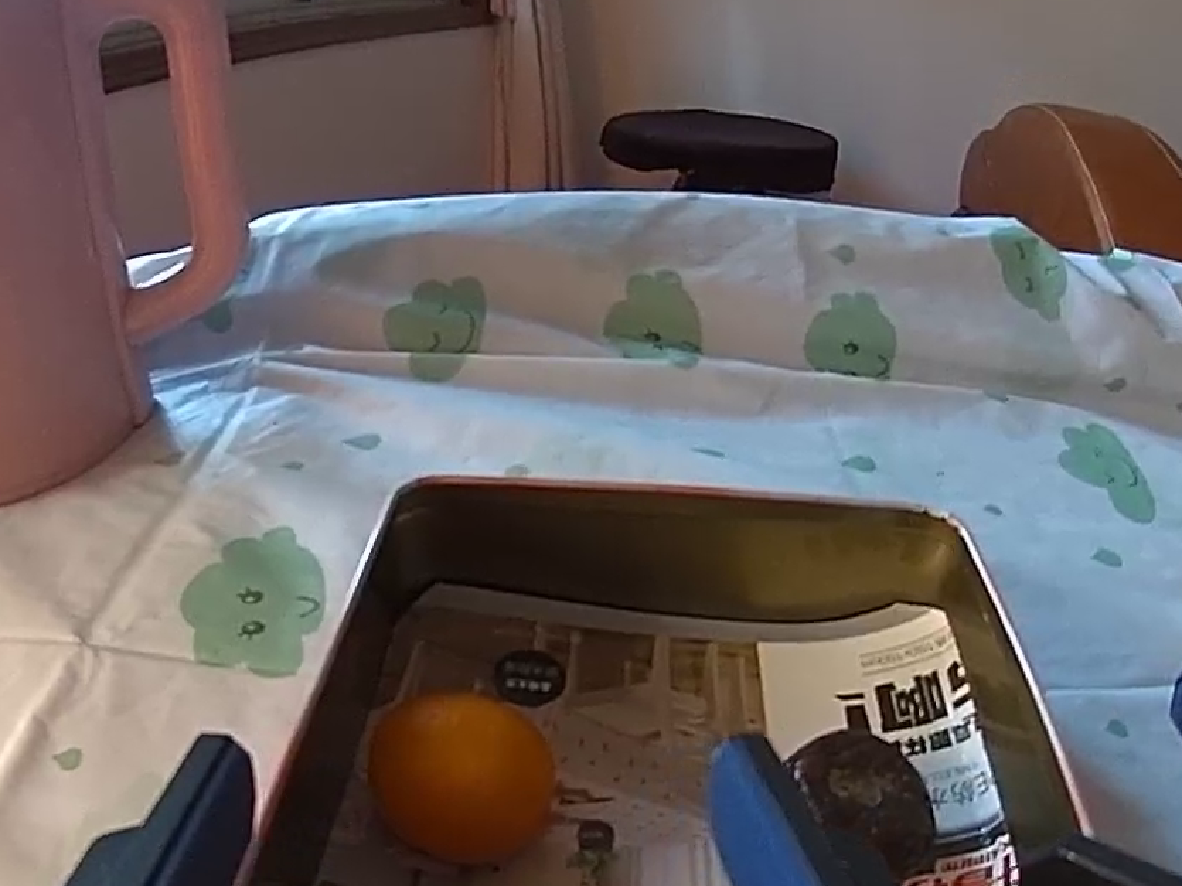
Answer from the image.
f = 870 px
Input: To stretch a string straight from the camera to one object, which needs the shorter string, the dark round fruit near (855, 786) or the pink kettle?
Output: the dark round fruit
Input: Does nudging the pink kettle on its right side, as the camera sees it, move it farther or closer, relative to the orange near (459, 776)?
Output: farther
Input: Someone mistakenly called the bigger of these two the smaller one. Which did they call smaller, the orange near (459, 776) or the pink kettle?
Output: the pink kettle
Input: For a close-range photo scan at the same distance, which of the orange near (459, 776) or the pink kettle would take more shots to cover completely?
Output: the pink kettle
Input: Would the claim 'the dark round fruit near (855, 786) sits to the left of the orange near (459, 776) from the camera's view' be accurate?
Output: no
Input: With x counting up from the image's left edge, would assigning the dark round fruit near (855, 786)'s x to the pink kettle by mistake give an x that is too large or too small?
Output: too large
